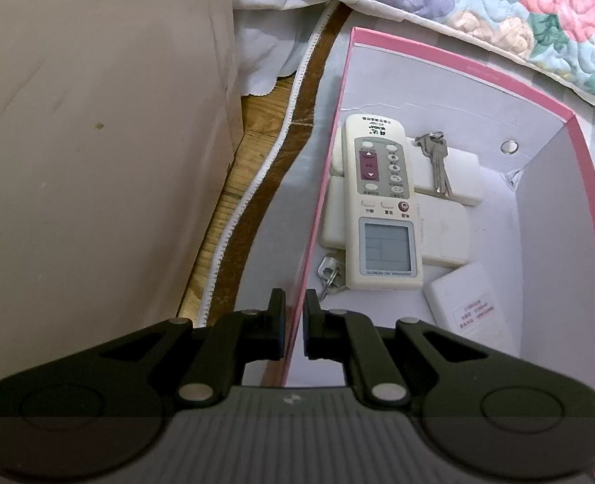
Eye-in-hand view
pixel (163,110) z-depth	13 centimetres
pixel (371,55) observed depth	21 centimetres
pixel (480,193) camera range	26 centimetres
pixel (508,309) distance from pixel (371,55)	23 centimetres
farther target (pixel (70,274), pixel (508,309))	Pixel (508,309)
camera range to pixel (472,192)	26 centimetres
